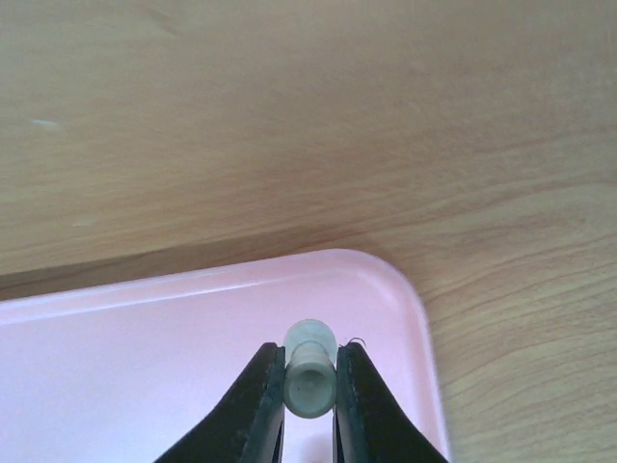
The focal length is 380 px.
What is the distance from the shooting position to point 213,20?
0.551ft

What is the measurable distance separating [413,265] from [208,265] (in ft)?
0.285

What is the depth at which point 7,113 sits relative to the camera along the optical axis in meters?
0.165

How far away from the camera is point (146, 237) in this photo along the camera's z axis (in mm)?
161

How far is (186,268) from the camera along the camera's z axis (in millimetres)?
161

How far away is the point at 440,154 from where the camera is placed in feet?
0.537

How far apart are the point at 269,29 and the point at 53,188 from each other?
0.118 metres

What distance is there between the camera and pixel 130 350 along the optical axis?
6.12 inches

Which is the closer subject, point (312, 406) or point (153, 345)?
point (312, 406)

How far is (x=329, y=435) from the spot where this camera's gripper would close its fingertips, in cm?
7.6

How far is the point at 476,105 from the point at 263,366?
14.7 cm

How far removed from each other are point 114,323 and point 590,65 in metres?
0.235

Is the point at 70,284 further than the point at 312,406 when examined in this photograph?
Yes

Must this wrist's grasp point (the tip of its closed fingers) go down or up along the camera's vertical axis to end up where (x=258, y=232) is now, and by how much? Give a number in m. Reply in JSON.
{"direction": "up", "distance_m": 0.033}

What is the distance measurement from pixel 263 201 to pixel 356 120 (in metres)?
0.054

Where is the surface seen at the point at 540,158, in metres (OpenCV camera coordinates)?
(0.101, -0.032, 0.163)

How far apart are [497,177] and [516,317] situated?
2.37 inches

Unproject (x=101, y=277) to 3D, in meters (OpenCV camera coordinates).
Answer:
(-0.089, 0.020, 0.160)

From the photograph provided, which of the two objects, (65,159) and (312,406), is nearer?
(312,406)

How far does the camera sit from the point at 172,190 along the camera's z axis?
0.534ft

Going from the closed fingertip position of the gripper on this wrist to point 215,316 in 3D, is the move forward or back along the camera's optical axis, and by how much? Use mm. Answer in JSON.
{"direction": "forward", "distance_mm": 61}

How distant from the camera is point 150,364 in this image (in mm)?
155

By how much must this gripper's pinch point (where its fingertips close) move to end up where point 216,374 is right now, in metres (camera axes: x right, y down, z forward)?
(-0.039, 0.025, 0.060)

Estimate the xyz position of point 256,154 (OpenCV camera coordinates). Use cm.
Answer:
(-2.3, -3.3, 16.4)

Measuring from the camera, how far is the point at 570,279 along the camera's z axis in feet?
0.525
